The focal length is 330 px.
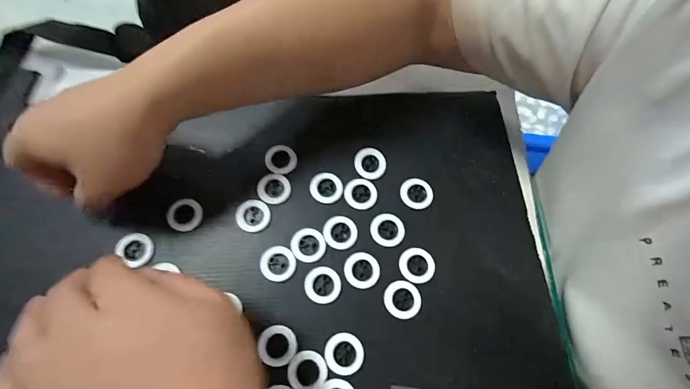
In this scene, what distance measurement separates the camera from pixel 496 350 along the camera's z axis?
10.34 inches

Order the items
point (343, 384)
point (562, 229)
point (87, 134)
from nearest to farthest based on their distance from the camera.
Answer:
point (87, 134), point (343, 384), point (562, 229)

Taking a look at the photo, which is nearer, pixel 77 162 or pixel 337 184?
pixel 77 162

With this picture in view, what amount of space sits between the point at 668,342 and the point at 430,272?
0.484 feet

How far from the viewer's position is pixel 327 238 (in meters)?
0.28

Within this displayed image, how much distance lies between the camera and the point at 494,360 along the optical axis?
258 millimetres

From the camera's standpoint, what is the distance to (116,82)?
0.21 metres

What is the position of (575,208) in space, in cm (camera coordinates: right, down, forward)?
(18.2, 1.1, 26.2)

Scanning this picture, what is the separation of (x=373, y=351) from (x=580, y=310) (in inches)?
6.56

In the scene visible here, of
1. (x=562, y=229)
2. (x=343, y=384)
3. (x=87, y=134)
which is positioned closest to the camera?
(x=87, y=134)

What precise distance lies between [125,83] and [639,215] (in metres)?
0.34

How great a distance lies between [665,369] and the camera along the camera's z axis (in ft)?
0.66

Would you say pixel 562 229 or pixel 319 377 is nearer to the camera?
pixel 319 377

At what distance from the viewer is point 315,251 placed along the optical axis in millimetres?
279

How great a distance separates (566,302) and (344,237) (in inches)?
7.55

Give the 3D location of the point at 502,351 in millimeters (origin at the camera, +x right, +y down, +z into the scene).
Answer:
(125, 124, 262)

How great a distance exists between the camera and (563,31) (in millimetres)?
203

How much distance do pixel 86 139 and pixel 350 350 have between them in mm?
227

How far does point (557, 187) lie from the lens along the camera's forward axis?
278mm

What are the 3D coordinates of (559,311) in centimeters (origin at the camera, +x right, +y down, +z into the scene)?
(18.0, 9.8, 27.7)

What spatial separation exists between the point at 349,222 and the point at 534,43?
18.5cm

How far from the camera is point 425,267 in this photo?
0.27 m
